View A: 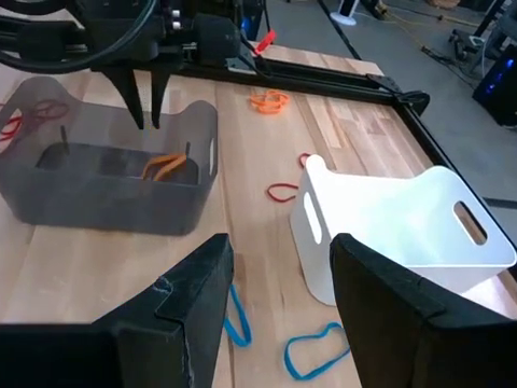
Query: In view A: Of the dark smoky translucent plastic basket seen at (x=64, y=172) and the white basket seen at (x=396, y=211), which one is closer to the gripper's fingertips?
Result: dark smoky translucent plastic basket
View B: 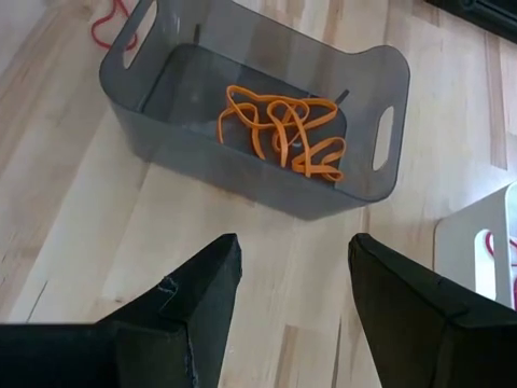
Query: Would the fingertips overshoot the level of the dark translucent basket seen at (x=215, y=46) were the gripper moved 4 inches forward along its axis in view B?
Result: Nope
